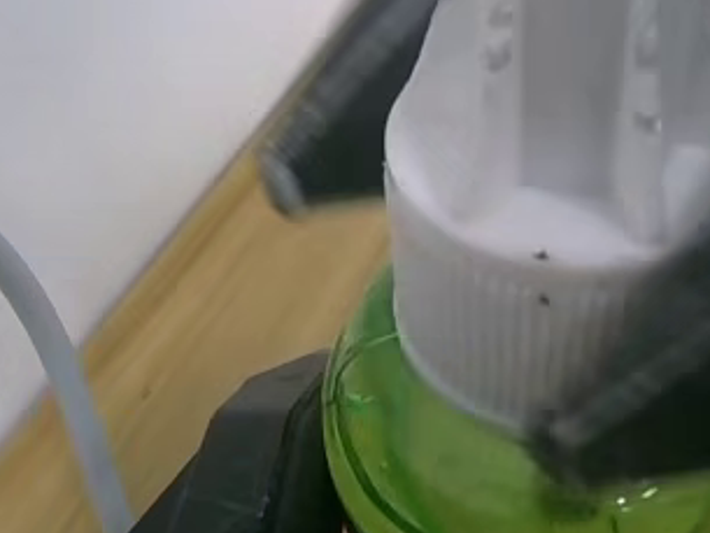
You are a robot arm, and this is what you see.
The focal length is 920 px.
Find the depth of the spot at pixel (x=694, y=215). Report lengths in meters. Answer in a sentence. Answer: The spot at pixel (x=694, y=215) has a depth from the camera of 0.054 meters.
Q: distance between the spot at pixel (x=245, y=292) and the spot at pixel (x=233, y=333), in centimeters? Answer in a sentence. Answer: From the spot at pixel (x=245, y=292) to the spot at pixel (x=233, y=333) it is 2.2 centimeters.
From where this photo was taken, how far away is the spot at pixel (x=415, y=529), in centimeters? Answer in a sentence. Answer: From where the picture was taken, the spot at pixel (x=415, y=529) is about 6.9 centimeters away.
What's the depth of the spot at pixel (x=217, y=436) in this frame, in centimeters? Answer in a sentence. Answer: From where the picture was taken, the spot at pixel (x=217, y=436) is about 7.3 centimeters away.
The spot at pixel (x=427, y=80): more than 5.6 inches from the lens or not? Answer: no
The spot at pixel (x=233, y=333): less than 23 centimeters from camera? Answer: no
